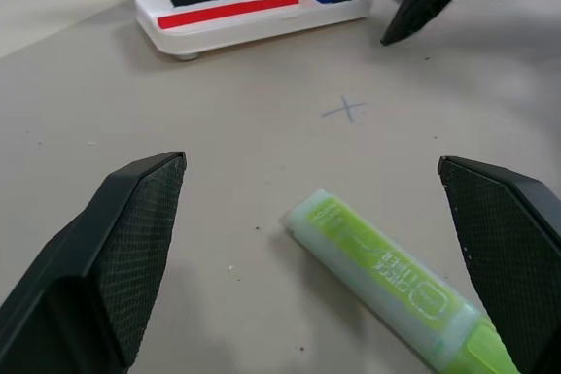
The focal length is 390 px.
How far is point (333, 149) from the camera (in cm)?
21.0
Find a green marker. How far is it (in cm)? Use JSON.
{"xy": [449, 332], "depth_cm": 12.5}
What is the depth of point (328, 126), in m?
0.223
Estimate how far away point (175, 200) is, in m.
0.097
